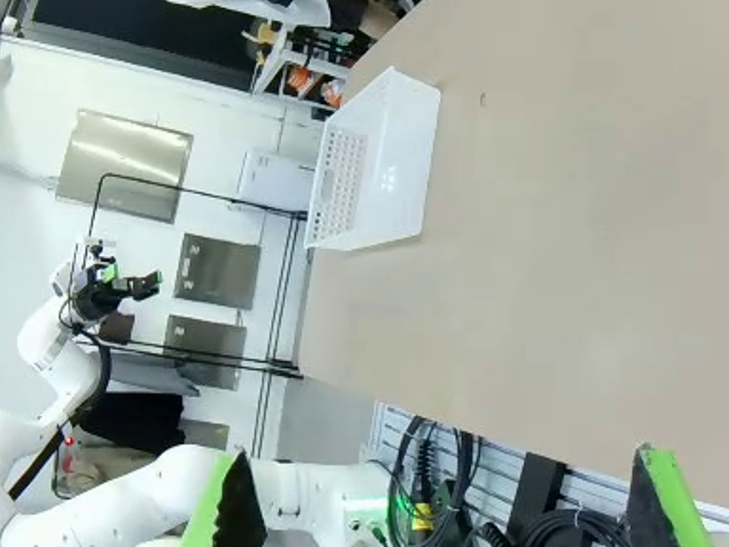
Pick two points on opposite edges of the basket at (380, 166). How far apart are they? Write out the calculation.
Physical size ~ 24.0 cm
Edges: (361, 247), (386, 70)
Size in the image = sqrt((386 - 361)**2 + (247 - 70)**2) = 179 px
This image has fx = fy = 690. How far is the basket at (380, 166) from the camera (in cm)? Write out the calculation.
Distance = focal length * physical size / size in the image = 690 * 24.0 / 179 = 92.5 cm
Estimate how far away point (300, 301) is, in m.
4.467
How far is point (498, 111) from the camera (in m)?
0.716
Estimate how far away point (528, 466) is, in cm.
75.7
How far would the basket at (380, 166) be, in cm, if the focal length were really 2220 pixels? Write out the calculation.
Distance = focal length * physical size / size in the image = 2220 * 24.0 / 179 = 297.7 cm
